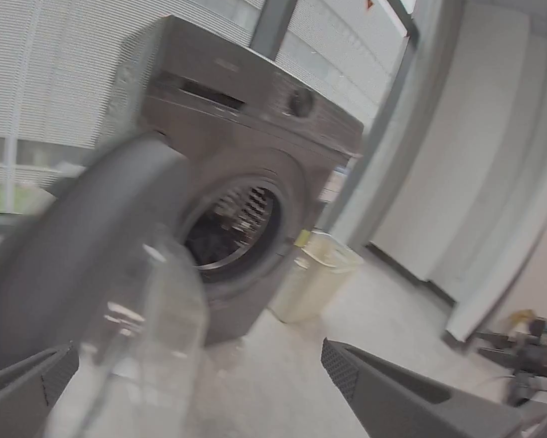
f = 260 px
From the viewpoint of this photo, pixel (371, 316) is 159.8 centimeters away.
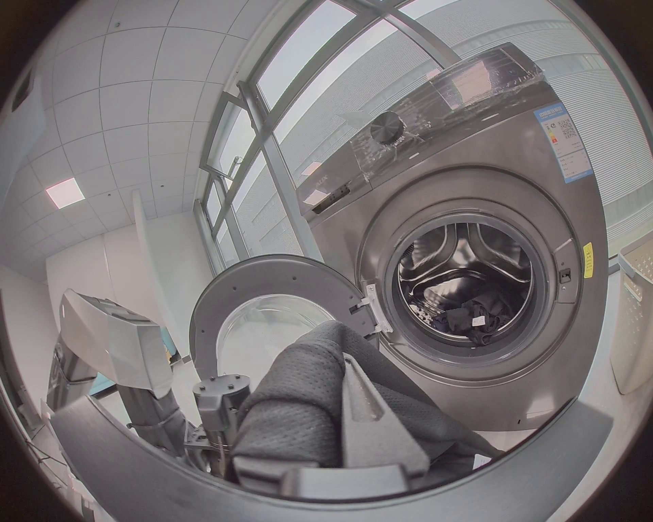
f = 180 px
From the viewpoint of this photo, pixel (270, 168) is 142.3 centimeters away.
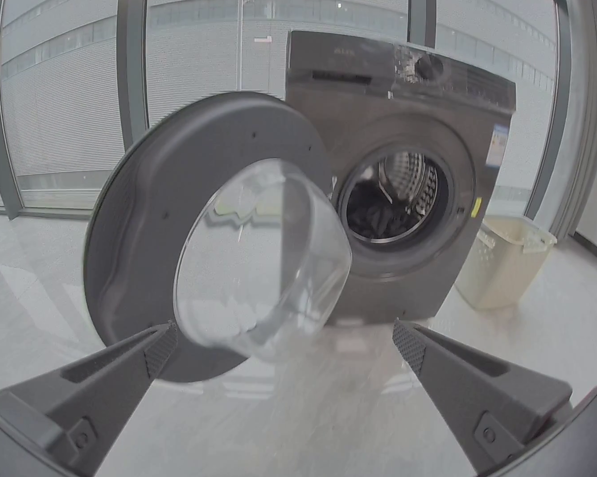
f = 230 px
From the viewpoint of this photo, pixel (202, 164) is 19.3 centimeters away.
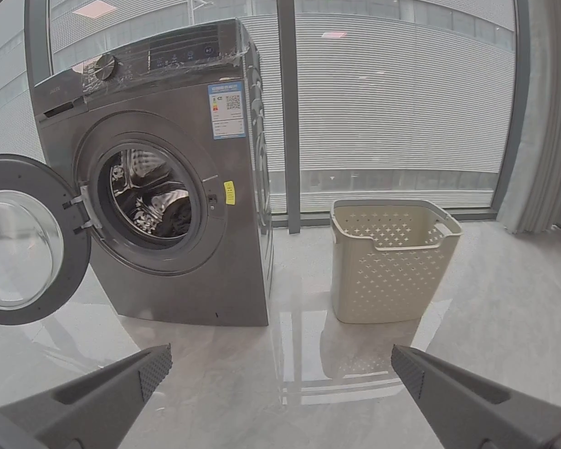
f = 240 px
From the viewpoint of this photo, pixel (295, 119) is 102.0 centimeters away.
